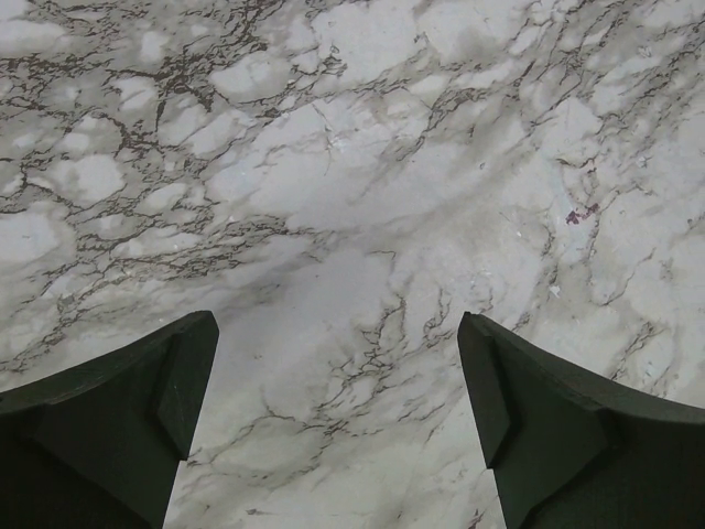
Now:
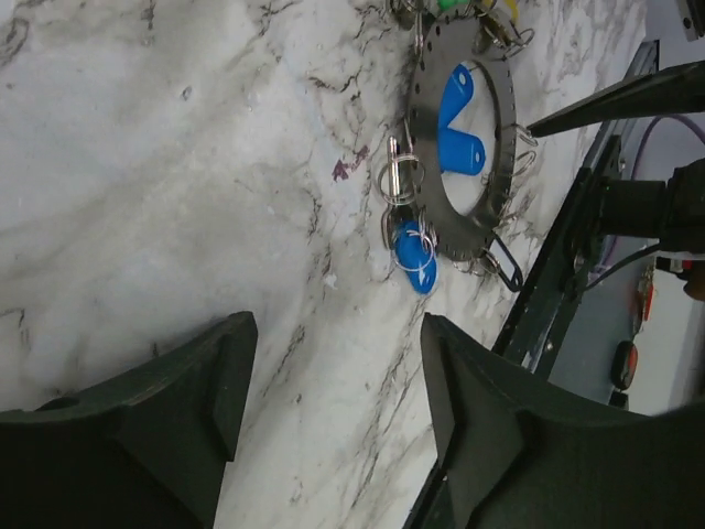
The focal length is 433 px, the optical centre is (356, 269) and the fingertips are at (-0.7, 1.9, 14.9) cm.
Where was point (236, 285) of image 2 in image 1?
[489, 272]
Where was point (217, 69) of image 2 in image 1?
[500, 154]
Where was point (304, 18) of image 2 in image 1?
[558, 125]
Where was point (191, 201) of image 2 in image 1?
[474, 219]
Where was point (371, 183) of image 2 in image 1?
[599, 230]
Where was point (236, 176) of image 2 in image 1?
[500, 210]
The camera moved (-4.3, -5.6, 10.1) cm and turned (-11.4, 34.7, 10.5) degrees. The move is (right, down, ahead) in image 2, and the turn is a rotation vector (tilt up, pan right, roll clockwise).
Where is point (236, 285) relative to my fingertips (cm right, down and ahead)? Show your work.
Same point in image 1: (489, 272)
Lens distortion: small
Without the rotation = (489, 272) rotated by (11.4, -34.7, -10.5) degrees = (209, 182)
Shift in y = 182 − 285 = -103 px
Pixels from centre = 182 − 269 = -87 px
Depth = (focal length × move down − pixels from centre × move ahead) ÷ shift = (433 × (-5.6) − (-87) × 10.1) ÷ (-103) = (-2424.8 − (-878.7)) ÷ (-103) = -1546.1 ÷ (-103) = 15.0 cm
Right of the camera = (x − centre x) × depth ÷ focal length = (236 − 356) × 15.0 ÷ 433 = -4.2 cm
Down from the camera = (y − centre y) × depth ÷ focal length = (285 − 269) × 15.0 ÷ 433 = 0.6 cm
Offset = (right, down, depth) − fingertips = (-4.2, 0.6, 15.0) − (-0.7, 1.9, 14.9) = (-3.5, -1.3, 0.1) cm
Between the fingers? maybe
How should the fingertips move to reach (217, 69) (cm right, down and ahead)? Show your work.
Same point in image 1: (500, 154)
Lens distortion: small, but the shift is too small to rely on once the turn is undone
Depth ≈ 13.3 cm
Right of the camera = (x − centre x) × depth ÷ focal length = (217 − 356) × 13.3 ÷ 433 = -4.3 cm
Down from the camera = (y − centre y) × depth ÷ focal length = (69 − 269) × 13.3 ÷ 433 = -6.1 cm
Offset = (right, down, depth) − fingertips = (-4.3, -6.1, 13.3) − (-0.7, 1.9, 14.9) = (-3.6, -8.0, -1.6) cm
Between the fingers? no
